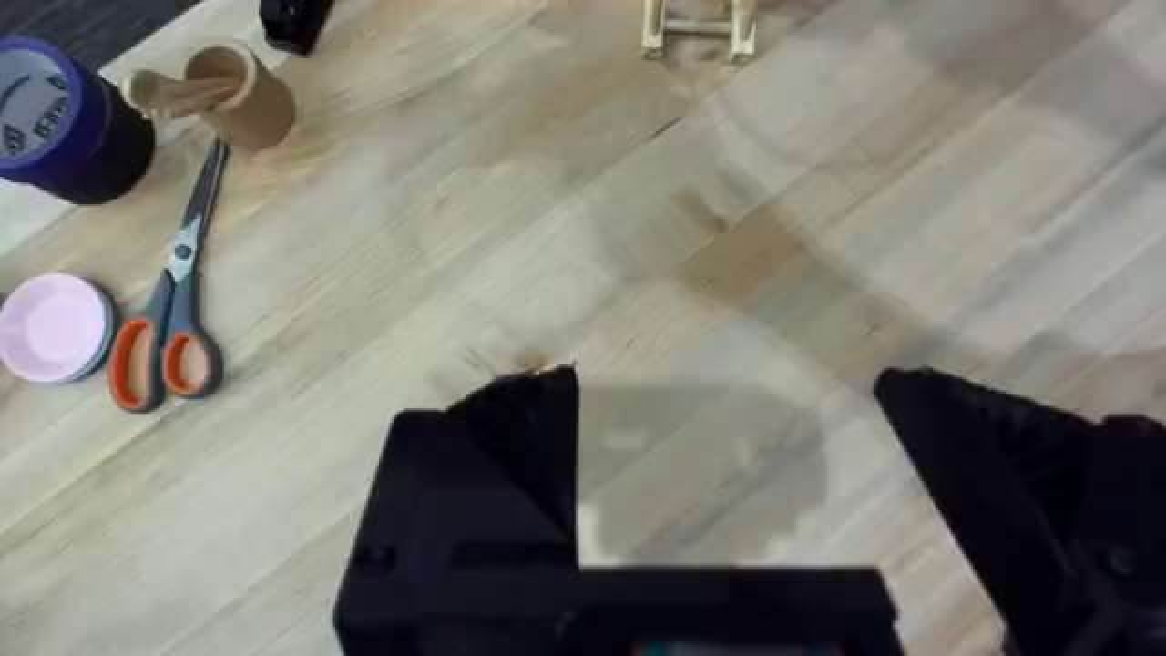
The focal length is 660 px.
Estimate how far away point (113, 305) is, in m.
0.497
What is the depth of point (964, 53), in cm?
50.0
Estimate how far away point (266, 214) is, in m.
0.505
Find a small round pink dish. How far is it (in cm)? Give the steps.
Pixel: (51, 327)
Edge pixels: (58, 274), (58, 381)
Size in the image = 381 − 274 = 107 px
Real size ≈ 7.9 cm
Distance = focal length × real size / size in the image = 660 × 7.9 / 107 = 48.7 cm
